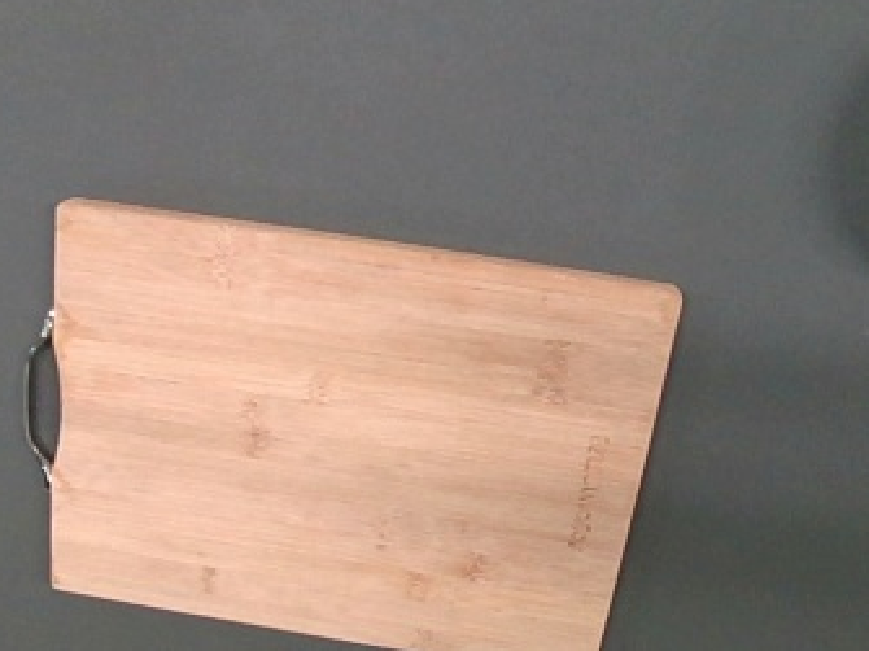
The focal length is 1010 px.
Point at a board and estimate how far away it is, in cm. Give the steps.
Pixel: (328, 437)
Edge pixels: (60, 393), (640, 484)
Size in the image = √((640 − 60)² + (484 − 393)²) = 587 px
True size ≈ 32.6 cm
Distance = focal length × true size / size in the image = 1010 × 32.6 / 587 = 56.1 cm
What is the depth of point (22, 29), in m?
0.516
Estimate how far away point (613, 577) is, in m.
0.568
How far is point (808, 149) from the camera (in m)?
0.494
